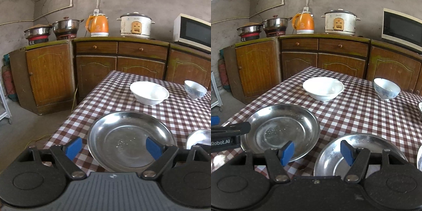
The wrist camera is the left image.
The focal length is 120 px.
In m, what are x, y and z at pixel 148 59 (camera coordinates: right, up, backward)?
(0.307, 0.342, -0.807)

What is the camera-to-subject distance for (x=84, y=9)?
1147 mm

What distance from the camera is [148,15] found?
97.8 cm

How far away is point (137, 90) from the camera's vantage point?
46.1cm

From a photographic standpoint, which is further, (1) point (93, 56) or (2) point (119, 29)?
(2) point (119, 29)

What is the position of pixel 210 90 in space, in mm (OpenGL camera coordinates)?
(824, 133, -682)

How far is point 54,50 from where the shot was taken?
87.5 centimetres

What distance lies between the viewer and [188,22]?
585mm

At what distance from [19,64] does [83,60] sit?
2.073 feet

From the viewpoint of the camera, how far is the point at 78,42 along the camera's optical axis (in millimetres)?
920

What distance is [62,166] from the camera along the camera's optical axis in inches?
2.57

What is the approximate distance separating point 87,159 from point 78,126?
10.9 centimetres

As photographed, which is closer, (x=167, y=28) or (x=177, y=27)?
(x=177, y=27)

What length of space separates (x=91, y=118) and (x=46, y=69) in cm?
81.4

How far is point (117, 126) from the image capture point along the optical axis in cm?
33.1

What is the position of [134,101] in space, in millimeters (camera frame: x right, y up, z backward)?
(107, 14, -450)

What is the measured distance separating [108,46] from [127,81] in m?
0.407

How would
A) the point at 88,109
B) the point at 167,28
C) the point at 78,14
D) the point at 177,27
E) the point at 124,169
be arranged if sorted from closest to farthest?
the point at 124,169 → the point at 88,109 → the point at 177,27 → the point at 167,28 → the point at 78,14

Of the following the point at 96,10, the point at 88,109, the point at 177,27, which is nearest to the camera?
the point at 88,109

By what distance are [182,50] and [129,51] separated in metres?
0.391

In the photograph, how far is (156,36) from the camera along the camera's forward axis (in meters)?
1.056

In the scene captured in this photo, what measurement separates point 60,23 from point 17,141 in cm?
113.9

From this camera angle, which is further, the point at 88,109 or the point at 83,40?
the point at 83,40
